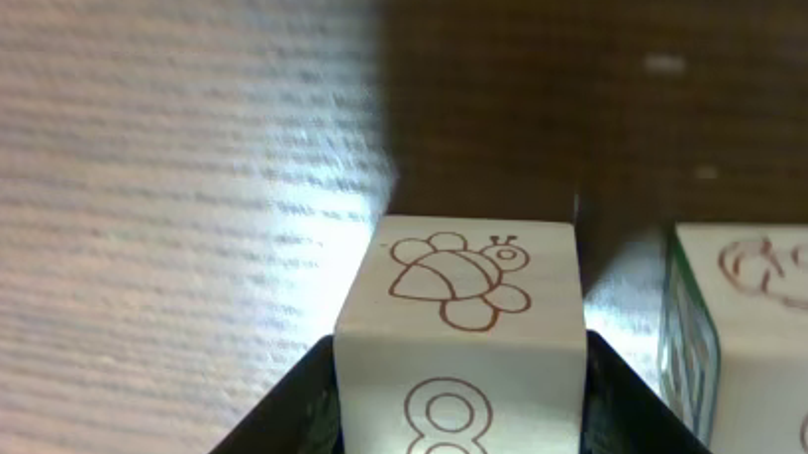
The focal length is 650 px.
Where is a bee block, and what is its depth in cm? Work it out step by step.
Position in the image: (458, 343)
Endpoints: (335, 362), (585, 362)
Size in pixels = 585 - 335 = 250 px
Physical size ≈ 3.0 cm
Depth = focal length * physical size / size in pixels = 650 * 3.0 / 250 = 7.8 cm
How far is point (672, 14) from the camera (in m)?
0.09
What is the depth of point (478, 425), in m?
0.08
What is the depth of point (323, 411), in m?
0.08
